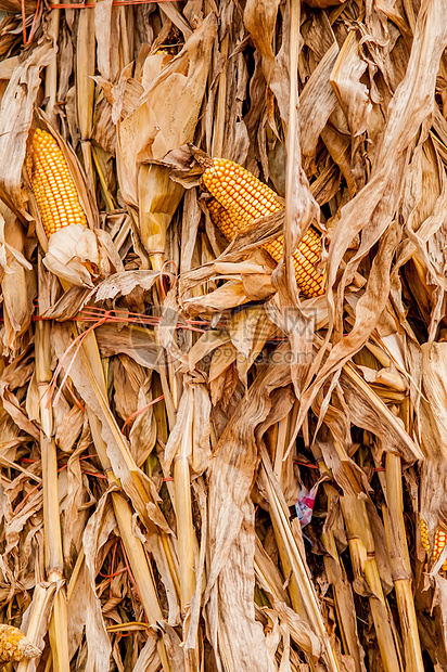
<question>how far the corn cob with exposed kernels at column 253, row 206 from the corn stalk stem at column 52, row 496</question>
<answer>348 millimeters</answer>
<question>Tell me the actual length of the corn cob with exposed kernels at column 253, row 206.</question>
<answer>177 millimeters</answer>
